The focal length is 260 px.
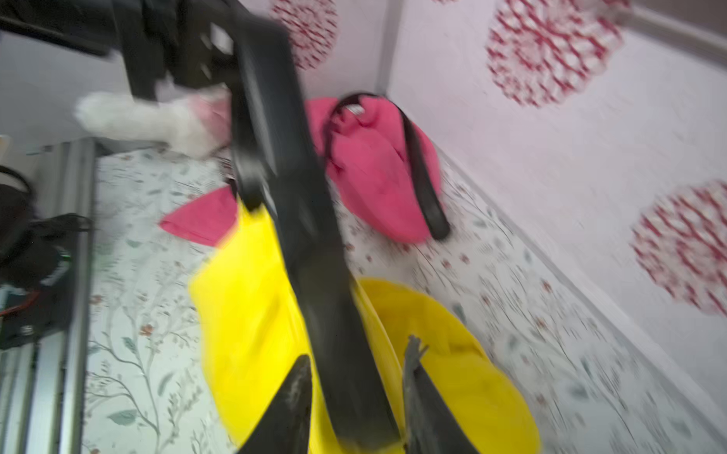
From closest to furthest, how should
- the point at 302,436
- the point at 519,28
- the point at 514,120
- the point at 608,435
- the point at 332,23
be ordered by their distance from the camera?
the point at 302,436
the point at 608,435
the point at 519,28
the point at 514,120
the point at 332,23

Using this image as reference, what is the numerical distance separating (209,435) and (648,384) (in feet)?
2.00

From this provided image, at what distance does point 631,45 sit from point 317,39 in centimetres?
59.5

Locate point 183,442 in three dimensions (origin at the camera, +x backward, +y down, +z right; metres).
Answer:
(-0.298, 0.232, -0.208)

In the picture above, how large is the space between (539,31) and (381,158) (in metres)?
0.33

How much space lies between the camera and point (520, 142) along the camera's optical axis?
1.711 feet

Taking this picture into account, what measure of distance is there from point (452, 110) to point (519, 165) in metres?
0.20

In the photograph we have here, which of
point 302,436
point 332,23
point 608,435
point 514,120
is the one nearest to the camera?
point 302,436

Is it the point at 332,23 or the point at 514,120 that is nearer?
the point at 514,120

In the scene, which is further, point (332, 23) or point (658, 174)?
point (332, 23)

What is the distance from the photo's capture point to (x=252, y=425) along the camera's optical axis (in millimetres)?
170

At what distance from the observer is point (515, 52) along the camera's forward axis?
477 millimetres

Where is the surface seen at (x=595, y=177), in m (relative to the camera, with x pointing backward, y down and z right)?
(-0.437, -0.076, 0.383)

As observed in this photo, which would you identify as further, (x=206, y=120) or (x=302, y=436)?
(x=206, y=120)

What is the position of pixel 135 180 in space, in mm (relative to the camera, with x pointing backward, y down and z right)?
(-502, -85, -451)

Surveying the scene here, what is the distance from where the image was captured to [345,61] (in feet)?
2.37

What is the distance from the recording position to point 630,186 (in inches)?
15.89

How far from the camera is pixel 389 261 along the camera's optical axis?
18.33 inches

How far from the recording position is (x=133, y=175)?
0.51 meters

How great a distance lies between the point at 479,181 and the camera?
2.040 ft

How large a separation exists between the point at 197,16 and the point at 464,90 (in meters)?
0.58

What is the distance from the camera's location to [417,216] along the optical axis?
0.46 metres

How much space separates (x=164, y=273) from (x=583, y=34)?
72.9cm
